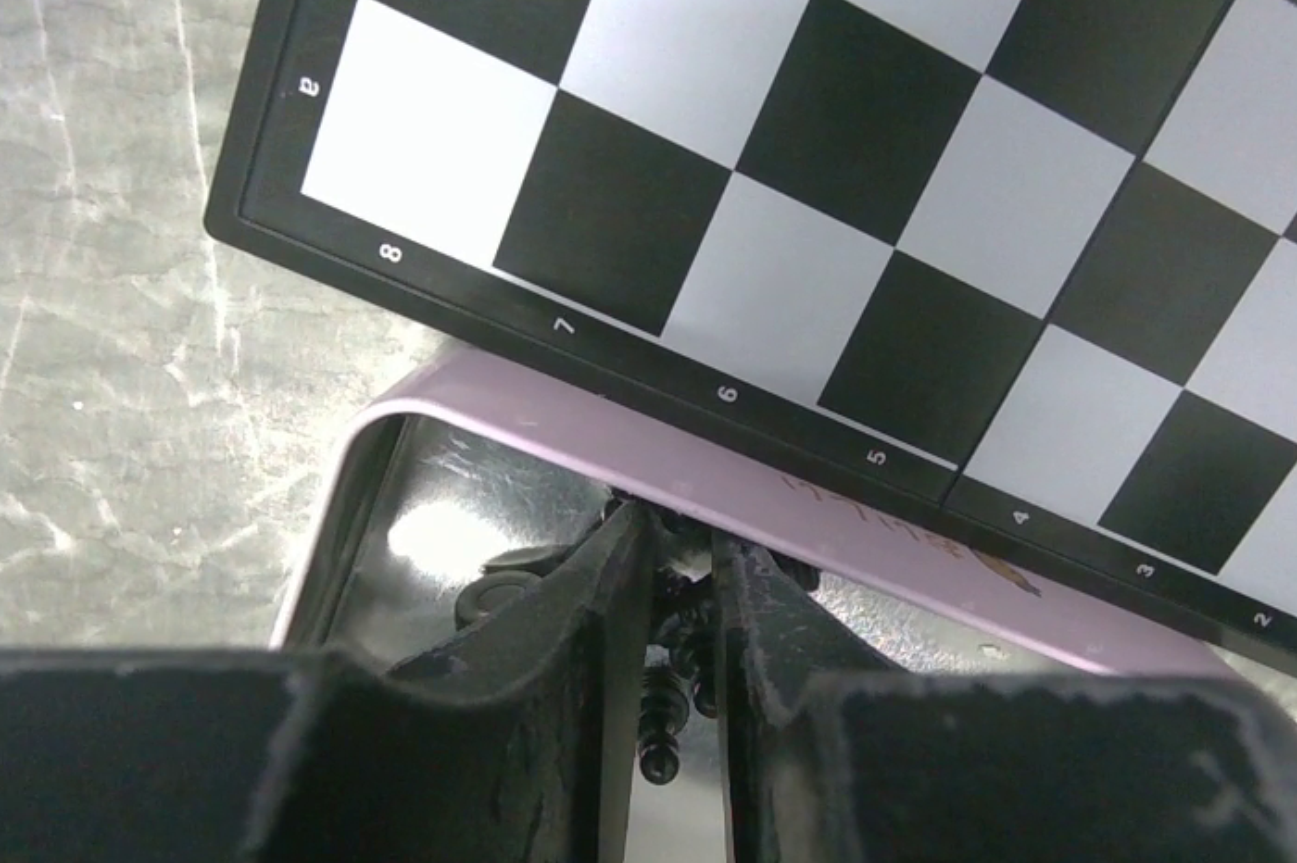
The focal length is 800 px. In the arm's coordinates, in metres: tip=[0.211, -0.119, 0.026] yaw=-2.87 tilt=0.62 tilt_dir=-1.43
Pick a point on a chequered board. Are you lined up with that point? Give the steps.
Chequered board: pixel (1066, 221)
Going straight down, the gripper lands at: (678, 511)
Error right in the image ~ 0.068 m
Error up in the image ~ 0.056 m
Image right, in the arm's axes = (cos(yaw), sin(yaw)) = (cos(-2.87), sin(-2.87)) = (-0.963, -0.268)
Image up, in the arm's axes = (-sin(yaw), cos(yaw)) = (0.268, -0.963)
Move = error right * image right + error up * image up = 0.068 * (-0.963, -0.268) + 0.056 * (0.268, -0.963) = (-0.050, -0.072) m
New position = tip + move = (0.211, -0.119) + (-0.050, -0.072) = (0.161, -0.191) m
Length of the move = sqrt((-0.050)**2 + (-0.072)**2) = 0.088 m
Lined up (within 0.02 m)? 0.088 >= 0.02, so no
